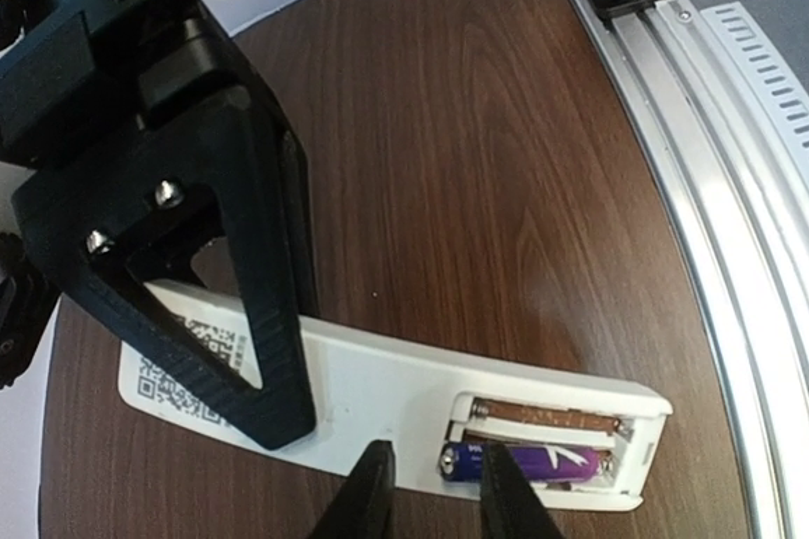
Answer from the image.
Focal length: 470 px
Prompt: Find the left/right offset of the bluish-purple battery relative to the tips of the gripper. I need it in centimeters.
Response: 2.7 centimetres right, roughly.

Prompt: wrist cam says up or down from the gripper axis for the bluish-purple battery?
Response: Should be down.

